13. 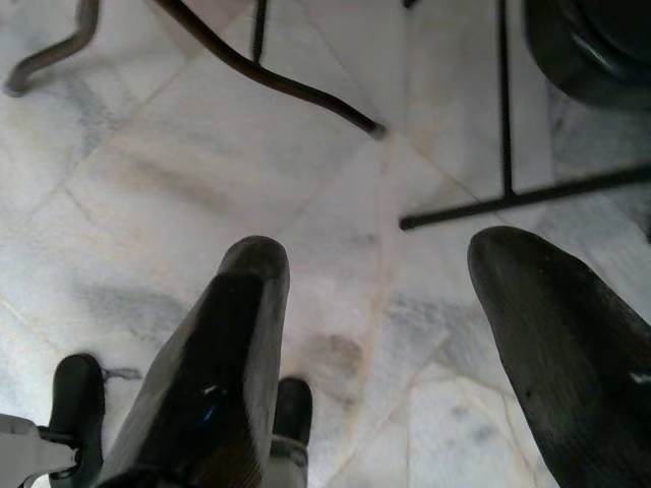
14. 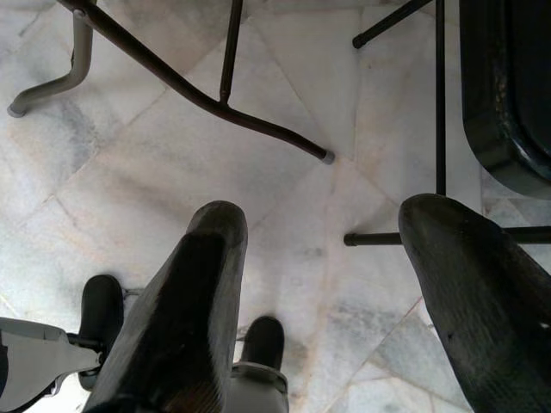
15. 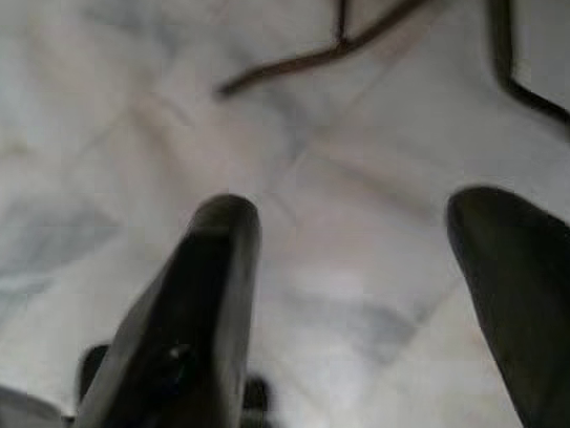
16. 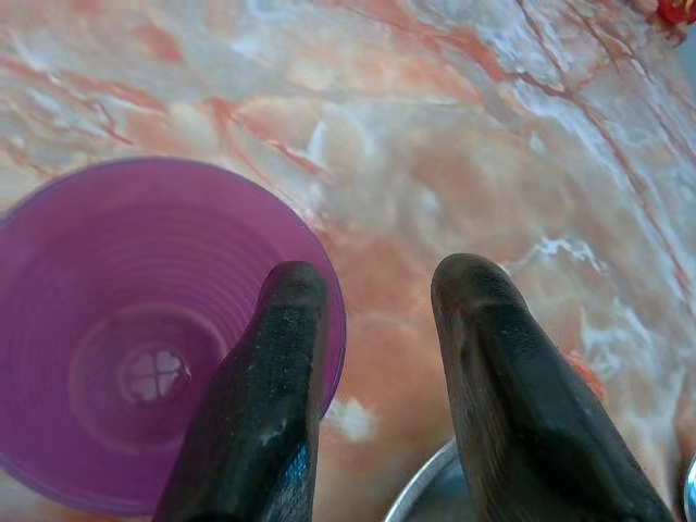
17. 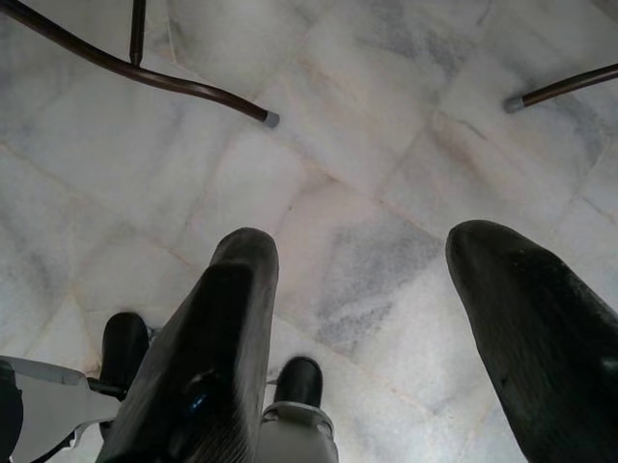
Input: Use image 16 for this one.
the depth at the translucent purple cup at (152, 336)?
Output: About 15.3 centimetres from the camera.
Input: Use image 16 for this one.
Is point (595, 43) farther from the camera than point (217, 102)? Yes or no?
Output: yes
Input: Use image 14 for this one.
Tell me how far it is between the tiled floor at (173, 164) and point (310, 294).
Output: roughly 35.8 centimetres
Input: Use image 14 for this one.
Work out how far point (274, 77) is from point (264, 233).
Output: approx 31.5 centimetres
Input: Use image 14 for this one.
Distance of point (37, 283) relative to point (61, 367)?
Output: 29.1 centimetres
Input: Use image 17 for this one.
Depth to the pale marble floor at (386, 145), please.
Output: The camera is 69.1 centimetres from the pale marble floor at (386, 145).
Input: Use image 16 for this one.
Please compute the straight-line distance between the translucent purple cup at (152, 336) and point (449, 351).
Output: Estimated: 10.8 centimetres.
